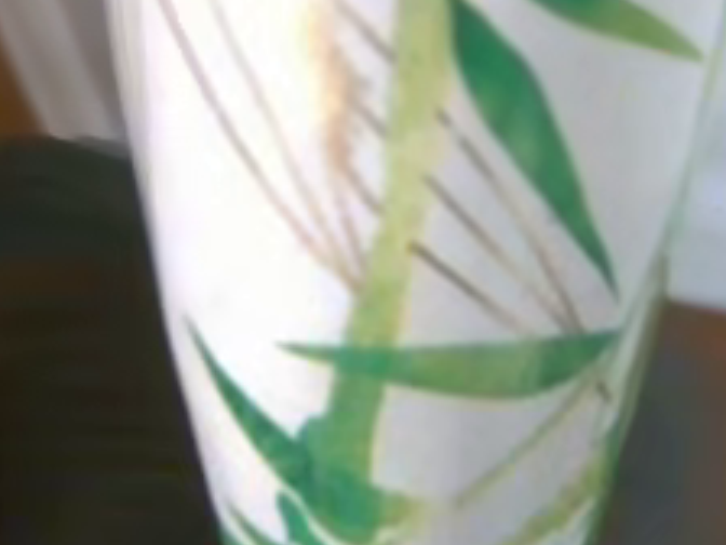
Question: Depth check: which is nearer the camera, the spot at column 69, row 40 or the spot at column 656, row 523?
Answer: the spot at column 656, row 523

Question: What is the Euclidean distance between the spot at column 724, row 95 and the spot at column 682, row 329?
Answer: roughly 6.6 in

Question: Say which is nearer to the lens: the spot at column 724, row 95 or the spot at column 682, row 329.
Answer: the spot at column 724, row 95

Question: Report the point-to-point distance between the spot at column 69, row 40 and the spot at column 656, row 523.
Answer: roughly 19.1 in

